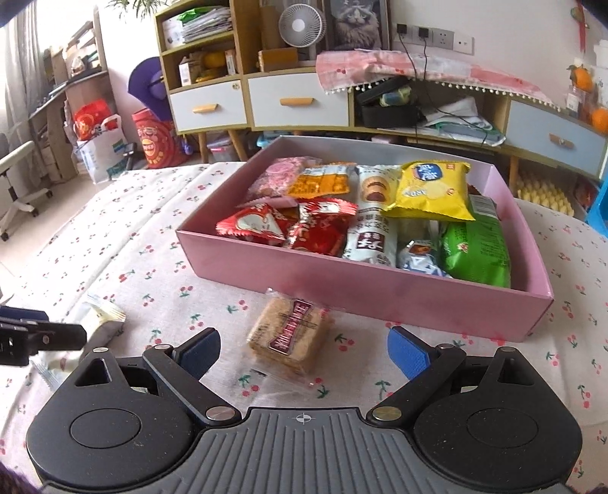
### Can you tell me whether the yellow wrapper near (431, 191) or the green pack near (474, 247) is closer to the camera?
a: the green pack
b: the yellow wrapper
a

### Next, the distance between the yellow wrapper near (431, 191) and the brown biscuit pack near (290, 331).
a: 91 mm
b: 131 mm
b

### Looking at the brown biscuit pack near (290, 331), how wide is it?
a: 132 mm
b: 70 mm
c: 249 mm
d: 37 mm
d

### How far from the pink box near (455, 306) is the green pack near (474, 247)?
a: 40 mm
b: 26 mm
a

### Work out how far the pink box near (455, 306) is from the camera's viewpoint.
a: 203 mm
b: 289 mm
c: 143 mm
d: 100 mm
c

